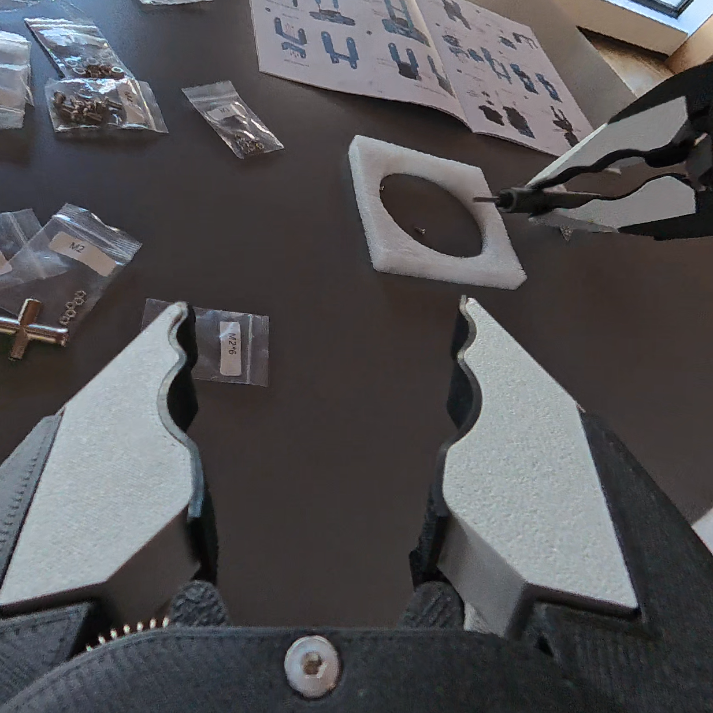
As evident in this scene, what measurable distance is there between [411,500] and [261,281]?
0.139 metres

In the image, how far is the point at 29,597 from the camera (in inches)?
2.32

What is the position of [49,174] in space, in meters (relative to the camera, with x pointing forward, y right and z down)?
(0.227, -0.159, -0.094)

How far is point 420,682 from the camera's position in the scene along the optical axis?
51 millimetres

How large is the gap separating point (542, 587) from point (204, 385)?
177mm

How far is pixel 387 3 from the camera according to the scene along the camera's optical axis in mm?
463

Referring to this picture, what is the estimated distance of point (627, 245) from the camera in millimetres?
457

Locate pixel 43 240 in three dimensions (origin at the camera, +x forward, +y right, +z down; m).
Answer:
(0.205, -0.147, -0.055)

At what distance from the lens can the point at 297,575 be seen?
0.193 meters

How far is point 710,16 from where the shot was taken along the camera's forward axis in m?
4.820

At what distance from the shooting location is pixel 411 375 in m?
0.270

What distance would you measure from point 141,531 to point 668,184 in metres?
0.330

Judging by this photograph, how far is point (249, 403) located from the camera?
0.717ft

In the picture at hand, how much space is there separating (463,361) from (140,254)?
190 millimetres

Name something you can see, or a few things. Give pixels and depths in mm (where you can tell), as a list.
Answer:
- small clear bag (231,348)
- screwdriver (517,199): 325 mm
- dark table (312,418): 229 mm
- metal cross wrench (13,325): 181 mm
- foam square (433,262): 304 mm
- open instruction booklet (372,28): 434 mm
